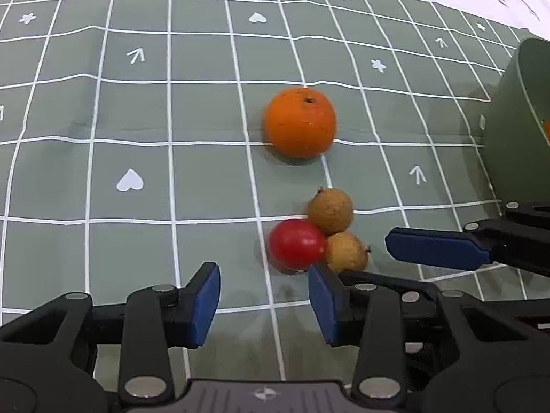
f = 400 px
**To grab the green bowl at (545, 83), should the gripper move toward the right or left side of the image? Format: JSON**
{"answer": "right"}

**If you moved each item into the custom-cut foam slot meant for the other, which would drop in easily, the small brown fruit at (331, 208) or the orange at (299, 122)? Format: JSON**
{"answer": "the small brown fruit"}

